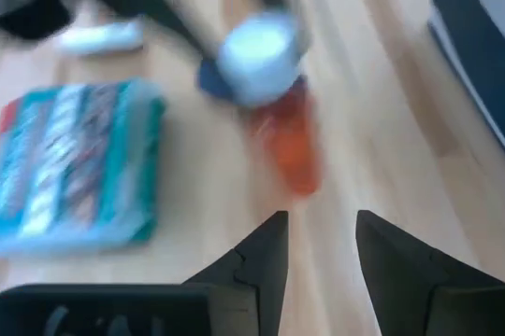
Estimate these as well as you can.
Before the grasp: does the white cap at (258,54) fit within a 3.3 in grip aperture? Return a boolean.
True
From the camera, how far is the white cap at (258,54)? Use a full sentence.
The range from the camera to the white cap at (258,54) is 11.9 cm.
